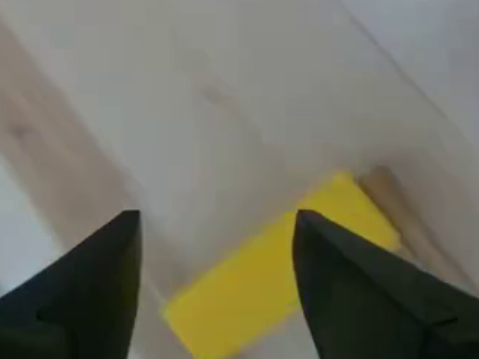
What is the yellow bar at [279, 271]'s position relative to the fingertips, in the tool frame? Give it in cm. -> 2.0 centimetres right, 2.8 centimetres down, 2.5 centimetres forward
